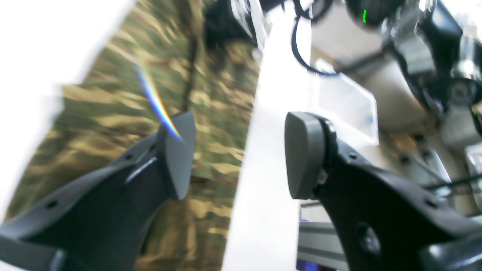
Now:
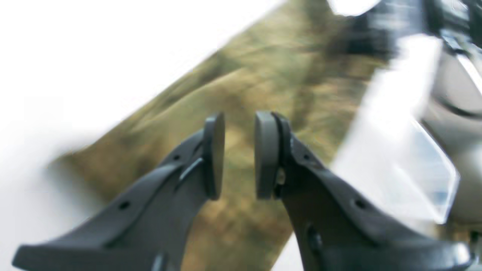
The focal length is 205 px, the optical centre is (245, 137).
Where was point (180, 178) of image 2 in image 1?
on the gripper
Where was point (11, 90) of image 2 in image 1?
out of view
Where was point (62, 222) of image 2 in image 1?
out of view
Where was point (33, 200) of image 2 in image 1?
out of view
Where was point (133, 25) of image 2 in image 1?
out of view
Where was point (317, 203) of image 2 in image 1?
on the gripper
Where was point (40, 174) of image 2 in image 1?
out of view
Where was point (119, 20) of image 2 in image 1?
out of view
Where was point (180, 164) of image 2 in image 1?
on the gripper
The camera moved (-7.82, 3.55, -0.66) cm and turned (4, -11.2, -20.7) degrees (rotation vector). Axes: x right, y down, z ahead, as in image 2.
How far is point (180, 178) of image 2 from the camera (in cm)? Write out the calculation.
In image 1: it moves with the camera, so can't triangulate
Estimated depth ≈ 7.0 cm
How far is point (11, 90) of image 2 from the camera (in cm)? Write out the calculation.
In image 1: out of view, so can't triangulate
Estimated depth ≈ 16.7 cm
